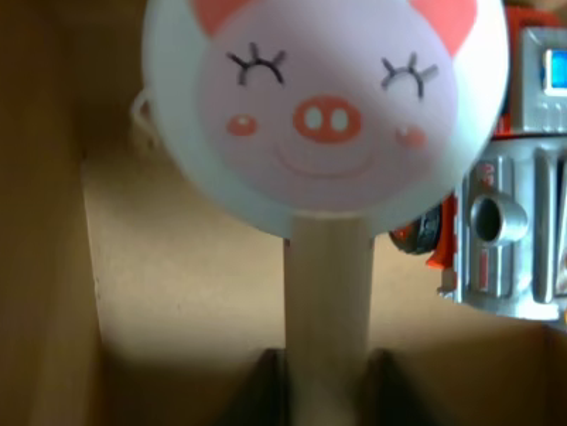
The 3D distance between the point at (334, 118) and the point at (304, 62) comes to 1 cm.
The distance from the camera to the point at (522, 37) comes out to 11 cm.
Along the camera's viewing axis, the point at (304, 62) is 7 cm out.
Checking the point at (508, 285) against the point at (153, 333), the farther from the camera turns out to be the point at (153, 333).
The estimated depth of the point at (48, 79) from the camera is 13 cm.
